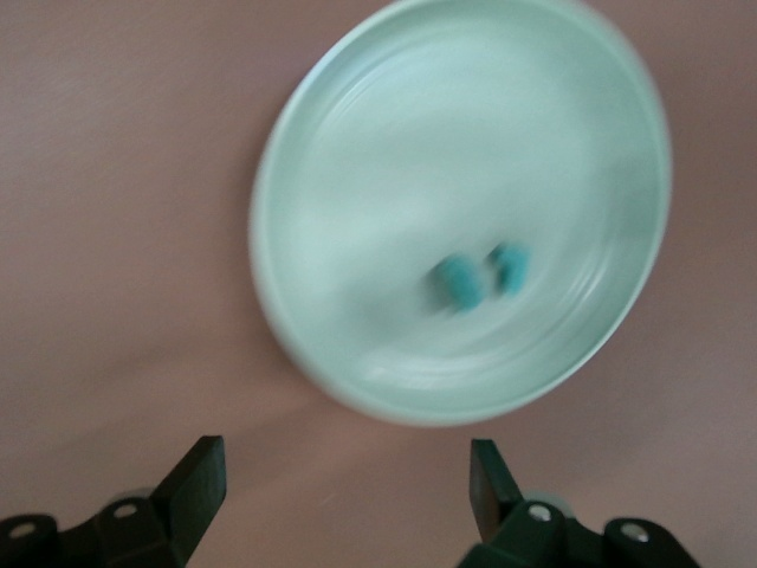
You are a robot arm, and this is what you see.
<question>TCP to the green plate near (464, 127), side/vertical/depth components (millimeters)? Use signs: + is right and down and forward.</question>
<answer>+50, -127, +62</answer>
